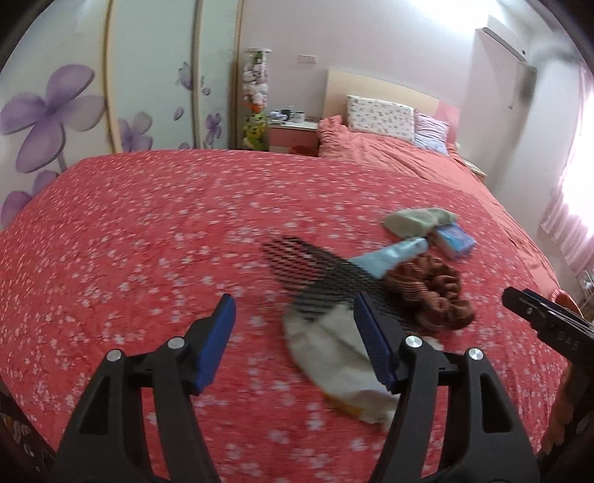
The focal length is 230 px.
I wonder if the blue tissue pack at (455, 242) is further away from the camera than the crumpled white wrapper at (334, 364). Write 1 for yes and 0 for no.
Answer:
1
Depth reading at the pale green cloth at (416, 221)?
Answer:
The depth is 254 mm.
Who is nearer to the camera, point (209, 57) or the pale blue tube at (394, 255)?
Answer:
The pale blue tube at (394, 255), by the look of it.
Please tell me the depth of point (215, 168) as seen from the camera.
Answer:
Around 378 mm.
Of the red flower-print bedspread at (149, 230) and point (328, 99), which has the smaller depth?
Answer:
The nearer one is the red flower-print bedspread at (149, 230).
